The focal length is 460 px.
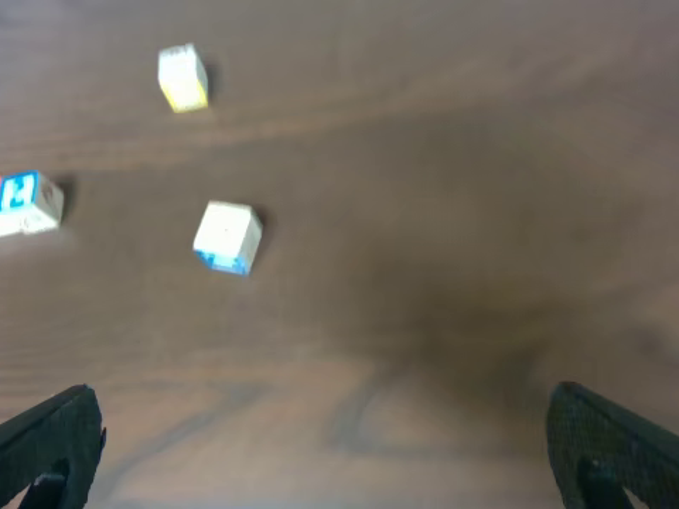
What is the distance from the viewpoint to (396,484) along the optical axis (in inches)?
9.33

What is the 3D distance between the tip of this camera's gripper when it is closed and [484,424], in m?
0.180

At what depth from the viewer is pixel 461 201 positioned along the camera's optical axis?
304mm

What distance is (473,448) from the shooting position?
0.241 metres

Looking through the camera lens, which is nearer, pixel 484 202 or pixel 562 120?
pixel 484 202

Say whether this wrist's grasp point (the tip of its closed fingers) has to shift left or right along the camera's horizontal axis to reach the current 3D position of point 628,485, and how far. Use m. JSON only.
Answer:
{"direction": "right", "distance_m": 0.050}

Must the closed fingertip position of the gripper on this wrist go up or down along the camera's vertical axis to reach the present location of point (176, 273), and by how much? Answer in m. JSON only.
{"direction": "up", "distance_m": 0.022}

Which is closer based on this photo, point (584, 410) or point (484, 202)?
point (584, 410)

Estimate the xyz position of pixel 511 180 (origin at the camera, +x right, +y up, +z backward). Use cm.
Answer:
(11.3, 4.9, -30.8)

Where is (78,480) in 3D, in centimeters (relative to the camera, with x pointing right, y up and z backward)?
(-5.0, -4.3, -8.5)

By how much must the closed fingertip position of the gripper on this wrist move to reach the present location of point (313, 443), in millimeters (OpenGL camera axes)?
(-10, -68, -155)

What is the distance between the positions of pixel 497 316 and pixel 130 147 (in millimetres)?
295

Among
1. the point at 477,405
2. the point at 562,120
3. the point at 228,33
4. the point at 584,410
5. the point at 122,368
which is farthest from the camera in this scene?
the point at 228,33

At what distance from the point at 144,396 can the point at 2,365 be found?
0.106 m

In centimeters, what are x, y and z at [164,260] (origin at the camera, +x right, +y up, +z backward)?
(-11.9, -0.4, -30.7)

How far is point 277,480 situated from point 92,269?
0.623 feet

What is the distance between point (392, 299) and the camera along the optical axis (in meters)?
0.280

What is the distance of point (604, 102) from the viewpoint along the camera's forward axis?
327 mm

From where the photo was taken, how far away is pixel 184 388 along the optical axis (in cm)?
26.9

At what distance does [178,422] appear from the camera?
0.261 meters

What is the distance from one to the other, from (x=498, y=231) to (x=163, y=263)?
0.725 ft

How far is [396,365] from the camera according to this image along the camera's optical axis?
0.263 m

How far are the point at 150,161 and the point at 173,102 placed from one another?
55 millimetres

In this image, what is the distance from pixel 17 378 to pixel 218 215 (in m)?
0.166

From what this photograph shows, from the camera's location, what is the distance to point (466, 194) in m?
0.306

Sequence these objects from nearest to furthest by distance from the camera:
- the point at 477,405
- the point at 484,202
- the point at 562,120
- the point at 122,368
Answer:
the point at 477,405 → the point at 122,368 → the point at 484,202 → the point at 562,120

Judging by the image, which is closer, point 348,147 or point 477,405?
point 477,405
